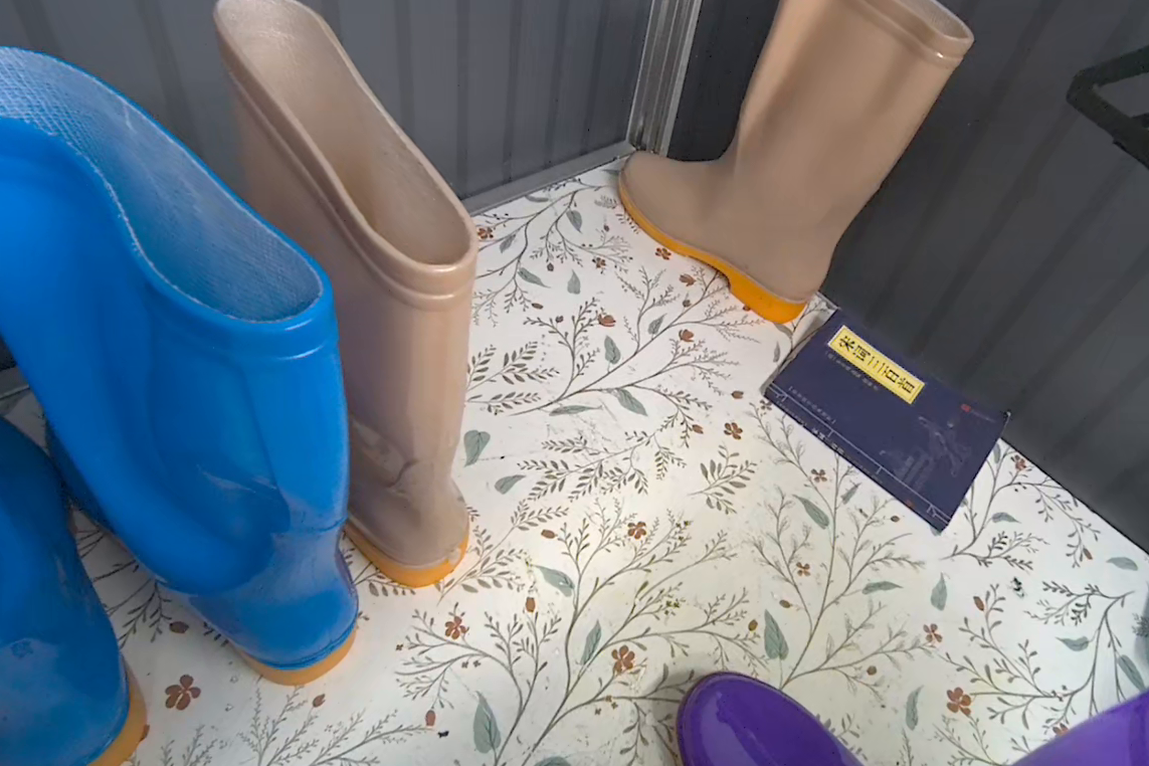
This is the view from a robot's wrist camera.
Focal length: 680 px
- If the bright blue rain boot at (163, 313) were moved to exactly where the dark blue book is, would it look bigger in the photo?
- no
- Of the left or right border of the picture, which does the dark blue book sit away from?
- left
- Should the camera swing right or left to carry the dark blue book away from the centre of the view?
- left
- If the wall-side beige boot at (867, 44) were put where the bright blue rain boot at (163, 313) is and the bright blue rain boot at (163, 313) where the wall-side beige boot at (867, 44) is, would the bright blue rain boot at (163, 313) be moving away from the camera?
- yes
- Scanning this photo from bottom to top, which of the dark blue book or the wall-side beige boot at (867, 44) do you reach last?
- the wall-side beige boot
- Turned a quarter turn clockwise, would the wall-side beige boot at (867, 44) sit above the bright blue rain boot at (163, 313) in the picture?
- no
